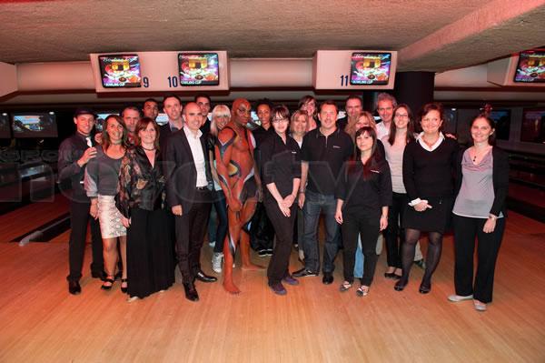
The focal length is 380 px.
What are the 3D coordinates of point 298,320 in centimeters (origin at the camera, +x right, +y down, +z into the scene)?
(17, 90, 243)

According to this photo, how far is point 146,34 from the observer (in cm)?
327

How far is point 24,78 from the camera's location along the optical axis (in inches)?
184

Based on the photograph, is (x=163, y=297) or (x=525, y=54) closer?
(x=163, y=297)

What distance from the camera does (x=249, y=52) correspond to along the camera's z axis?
4230 millimetres

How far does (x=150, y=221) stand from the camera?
2.66 meters

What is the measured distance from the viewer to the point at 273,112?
2.61 m

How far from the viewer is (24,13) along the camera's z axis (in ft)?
7.93

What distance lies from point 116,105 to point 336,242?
6.11m

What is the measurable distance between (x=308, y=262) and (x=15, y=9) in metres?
2.65

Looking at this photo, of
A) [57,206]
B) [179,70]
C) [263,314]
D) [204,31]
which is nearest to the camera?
[263,314]

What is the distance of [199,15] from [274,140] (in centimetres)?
103

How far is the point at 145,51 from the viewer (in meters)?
4.12

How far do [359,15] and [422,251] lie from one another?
7.46 feet

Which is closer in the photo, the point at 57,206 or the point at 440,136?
the point at 440,136

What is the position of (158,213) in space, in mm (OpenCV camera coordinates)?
(-812, 226, 2686)

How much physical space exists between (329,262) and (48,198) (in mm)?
5514

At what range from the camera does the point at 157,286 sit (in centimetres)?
279

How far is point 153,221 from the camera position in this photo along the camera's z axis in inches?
105

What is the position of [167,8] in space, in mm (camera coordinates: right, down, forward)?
(-681, -1121, 2449)

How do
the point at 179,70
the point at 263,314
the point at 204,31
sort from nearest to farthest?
the point at 263,314
the point at 204,31
the point at 179,70

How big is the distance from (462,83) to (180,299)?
15.1ft

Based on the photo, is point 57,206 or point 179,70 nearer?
point 179,70
